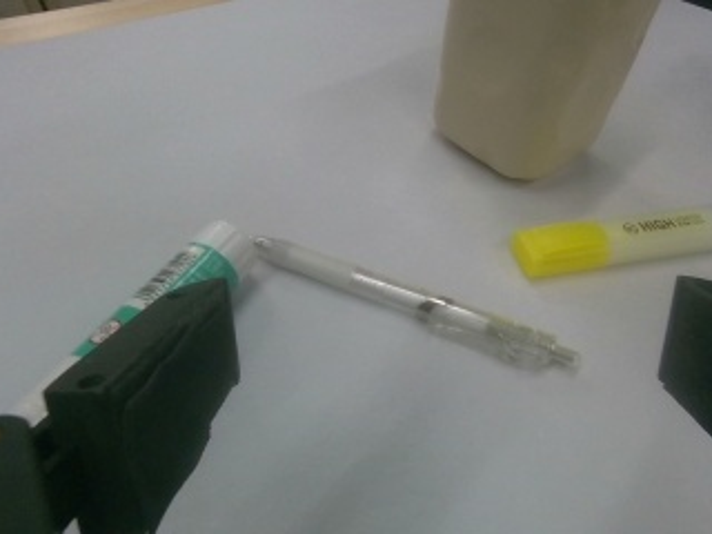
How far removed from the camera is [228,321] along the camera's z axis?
0.290ft

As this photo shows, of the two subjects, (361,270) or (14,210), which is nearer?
(361,270)

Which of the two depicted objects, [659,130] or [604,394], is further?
[659,130]

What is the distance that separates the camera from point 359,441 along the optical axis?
0.533 feet

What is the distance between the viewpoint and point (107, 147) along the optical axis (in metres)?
0.266

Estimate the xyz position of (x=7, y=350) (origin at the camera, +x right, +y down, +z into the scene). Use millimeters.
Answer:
(-124, 30, 183)

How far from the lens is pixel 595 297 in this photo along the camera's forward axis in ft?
0.682

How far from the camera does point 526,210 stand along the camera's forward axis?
246 millimetres

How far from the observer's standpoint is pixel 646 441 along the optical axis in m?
0.164

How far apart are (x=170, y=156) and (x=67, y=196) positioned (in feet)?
0.169

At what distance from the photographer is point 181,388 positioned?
7.3 centimetres

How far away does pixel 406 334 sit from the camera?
192 mm

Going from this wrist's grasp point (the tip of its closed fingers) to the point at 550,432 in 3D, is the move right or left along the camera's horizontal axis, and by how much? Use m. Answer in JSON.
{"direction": "right", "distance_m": 0.049}

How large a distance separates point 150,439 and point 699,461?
0.181 meters

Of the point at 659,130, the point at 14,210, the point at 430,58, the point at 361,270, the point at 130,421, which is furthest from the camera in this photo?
the point at 430,58

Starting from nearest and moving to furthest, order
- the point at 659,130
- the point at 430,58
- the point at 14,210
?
the point at 14,210 < the point at 659,130 < the point at 430,58

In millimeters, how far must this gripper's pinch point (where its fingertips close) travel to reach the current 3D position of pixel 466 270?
109

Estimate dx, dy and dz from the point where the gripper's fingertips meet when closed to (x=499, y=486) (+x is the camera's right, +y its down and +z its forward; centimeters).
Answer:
(2.6, 6.5, 4.2)

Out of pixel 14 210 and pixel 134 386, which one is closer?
pixel 134 386

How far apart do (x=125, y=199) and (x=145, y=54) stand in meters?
0.153

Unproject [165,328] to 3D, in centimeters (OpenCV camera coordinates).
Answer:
(-2.8, 0.9, 7.5)

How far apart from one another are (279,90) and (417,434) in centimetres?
23.9

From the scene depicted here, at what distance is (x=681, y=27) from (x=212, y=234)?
0.498 m

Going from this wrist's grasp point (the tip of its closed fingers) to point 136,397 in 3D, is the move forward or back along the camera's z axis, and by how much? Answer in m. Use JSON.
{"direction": "back", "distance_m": 0.047}

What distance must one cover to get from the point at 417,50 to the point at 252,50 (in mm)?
123

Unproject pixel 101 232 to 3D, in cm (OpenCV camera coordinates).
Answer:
(-11.2, -1.5, 22.4)

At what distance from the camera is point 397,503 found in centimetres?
14.9
